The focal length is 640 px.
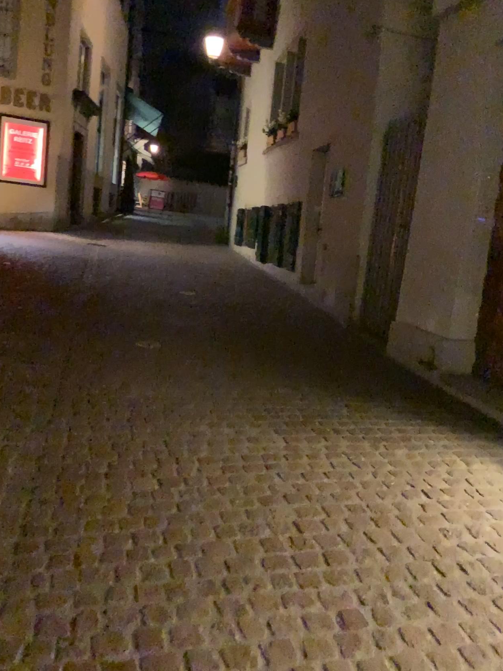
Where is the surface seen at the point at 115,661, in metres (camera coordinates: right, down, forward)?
(-0.37, 0.89, 1.77)

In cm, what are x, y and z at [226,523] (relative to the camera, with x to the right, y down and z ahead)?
(-10, 73, 253)

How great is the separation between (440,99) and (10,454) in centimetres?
396

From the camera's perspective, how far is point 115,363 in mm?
4534

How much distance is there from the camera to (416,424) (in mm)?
3794

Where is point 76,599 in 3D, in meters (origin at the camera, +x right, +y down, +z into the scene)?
(-0.55, 0.82, 2.03)

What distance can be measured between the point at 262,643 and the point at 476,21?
427 cm

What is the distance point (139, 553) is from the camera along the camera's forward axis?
2289 millimetres

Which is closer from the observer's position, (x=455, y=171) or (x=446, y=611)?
(x=446, y=611)

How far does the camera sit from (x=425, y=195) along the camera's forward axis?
195 inches

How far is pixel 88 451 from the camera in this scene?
3.10 m

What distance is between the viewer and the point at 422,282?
4899mm

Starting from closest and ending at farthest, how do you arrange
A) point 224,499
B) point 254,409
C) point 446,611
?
1. point 446,611
2. point 224,499
3. point 254,409

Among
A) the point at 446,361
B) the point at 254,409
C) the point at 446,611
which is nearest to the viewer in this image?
the point at 446,611

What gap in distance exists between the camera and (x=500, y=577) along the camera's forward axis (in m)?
2.29

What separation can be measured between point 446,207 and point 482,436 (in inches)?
74.7

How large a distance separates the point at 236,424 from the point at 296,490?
814 millimetres

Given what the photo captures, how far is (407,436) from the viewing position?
3589 millimetres

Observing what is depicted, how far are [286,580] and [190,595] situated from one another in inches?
13.1

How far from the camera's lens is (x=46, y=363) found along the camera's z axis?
14.3 feet

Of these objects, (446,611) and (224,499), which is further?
(224,499)

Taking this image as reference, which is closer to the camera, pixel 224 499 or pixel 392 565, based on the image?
pixel 392 565

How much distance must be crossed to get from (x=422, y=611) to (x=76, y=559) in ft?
3.82
